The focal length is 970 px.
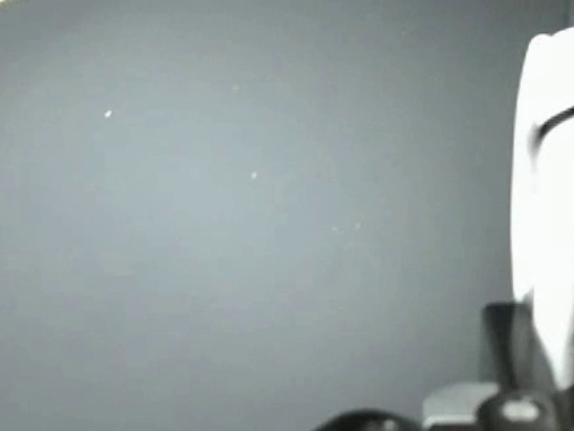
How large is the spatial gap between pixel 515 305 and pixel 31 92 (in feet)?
0.585

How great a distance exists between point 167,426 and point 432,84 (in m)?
0.115

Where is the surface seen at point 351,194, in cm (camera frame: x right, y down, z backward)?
(1.8, -0.6, -25.8)

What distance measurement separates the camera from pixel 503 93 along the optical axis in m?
0.260

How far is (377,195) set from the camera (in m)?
0.257

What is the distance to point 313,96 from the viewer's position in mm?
272

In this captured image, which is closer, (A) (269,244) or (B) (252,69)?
(A) (269,244)

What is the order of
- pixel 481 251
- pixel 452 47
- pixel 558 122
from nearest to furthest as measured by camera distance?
pixel 558 122 → pixel 481 251 → pixel 452 47

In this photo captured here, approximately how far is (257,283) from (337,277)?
0.021m

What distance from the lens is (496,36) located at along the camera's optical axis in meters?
0.267

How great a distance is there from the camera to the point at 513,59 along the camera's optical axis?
0.263 m

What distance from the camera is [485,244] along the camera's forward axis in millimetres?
245

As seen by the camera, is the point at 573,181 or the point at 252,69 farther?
the point at 252,69

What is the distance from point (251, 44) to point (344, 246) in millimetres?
68

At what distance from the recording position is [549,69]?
0.150 meters

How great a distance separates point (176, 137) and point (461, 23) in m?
0.085

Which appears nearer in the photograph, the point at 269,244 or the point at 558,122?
the point at 558,122

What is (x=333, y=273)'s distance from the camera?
25.1 cm

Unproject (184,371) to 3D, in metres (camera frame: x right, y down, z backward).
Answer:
(-0.026, 0.040, -0.250)

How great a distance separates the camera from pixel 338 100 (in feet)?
0.885

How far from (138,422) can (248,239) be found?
55mm

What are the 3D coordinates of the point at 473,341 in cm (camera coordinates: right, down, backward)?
(4.6, 3.1, -23.7)

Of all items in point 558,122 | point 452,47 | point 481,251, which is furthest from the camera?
point 452,47
